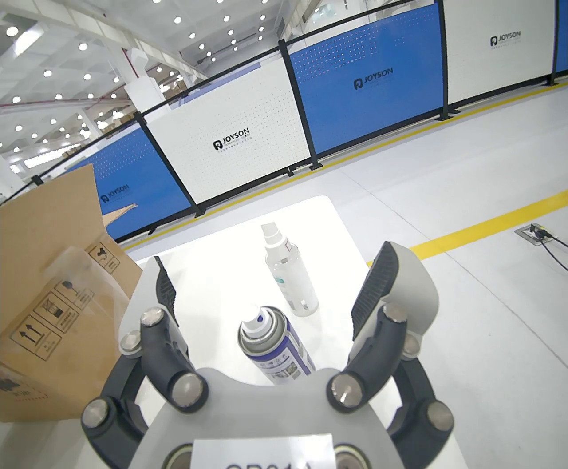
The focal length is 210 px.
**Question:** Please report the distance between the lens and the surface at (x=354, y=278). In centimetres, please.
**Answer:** 29 cm

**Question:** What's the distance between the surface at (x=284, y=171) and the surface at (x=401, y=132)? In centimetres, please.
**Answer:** 136 cm

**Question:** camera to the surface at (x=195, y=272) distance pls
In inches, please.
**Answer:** 18 in

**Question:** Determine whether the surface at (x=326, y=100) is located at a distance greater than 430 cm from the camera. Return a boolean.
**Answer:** false

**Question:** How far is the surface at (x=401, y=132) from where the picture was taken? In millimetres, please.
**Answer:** 2254 mm

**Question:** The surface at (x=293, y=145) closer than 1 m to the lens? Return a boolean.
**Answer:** false

